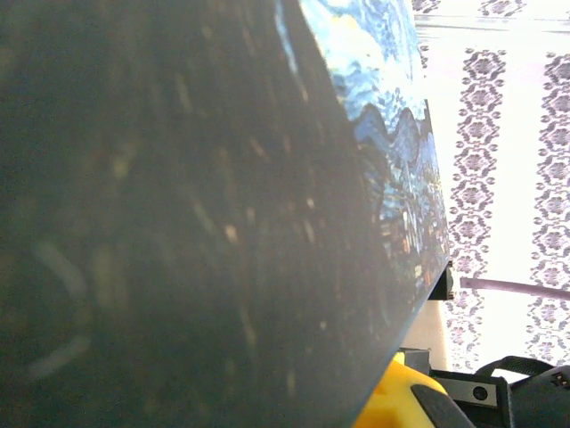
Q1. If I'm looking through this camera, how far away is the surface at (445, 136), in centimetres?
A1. Around 62.4 cm.

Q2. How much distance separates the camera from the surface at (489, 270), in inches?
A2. Its depth is about 23.0 in.

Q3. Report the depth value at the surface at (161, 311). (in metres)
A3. Roughly 0.042 m.

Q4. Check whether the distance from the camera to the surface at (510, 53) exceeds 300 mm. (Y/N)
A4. Y.

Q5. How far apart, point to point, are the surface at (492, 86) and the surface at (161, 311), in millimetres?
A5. Looks like 742 mm.

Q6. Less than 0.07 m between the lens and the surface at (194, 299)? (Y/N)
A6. Y.

